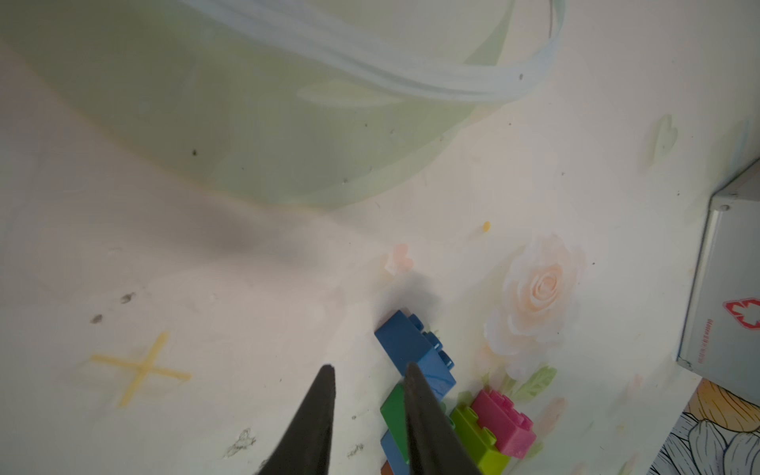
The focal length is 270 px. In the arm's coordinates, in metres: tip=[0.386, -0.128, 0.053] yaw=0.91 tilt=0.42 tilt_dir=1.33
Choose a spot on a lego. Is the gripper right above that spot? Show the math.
Lego: at (508, 422)
Where the gripper would land: (337, 308)
Gap right in the picture ≈ 0.109 m
Gap up in the picture ≈ -0.096 m
Picture right, in the arm's axes = (cos(yaw), sin(yaw)) = (cos(0.91), sin(0.91)) = (0.614, 0.790)
Picture up, in the arm's axes = (-sin(yaw), cos(yaw)) = (-0.790, 0.614)
Move = gap right · picture right + gap up · picture up = 0.109 · (0.614, 0.790) + (-0.096) · (-0.790, 0.614) = (0.143, 0.027) m
New position = tip + move = (0.386, -0.128) + (0.143, 0.027) = (0.529, -0.101) m
Distance to move = √(0.143² + 0.027²) = 0.146 m
Lined up (within 0.02 m)? 0.146 ≥ 0.02, so no
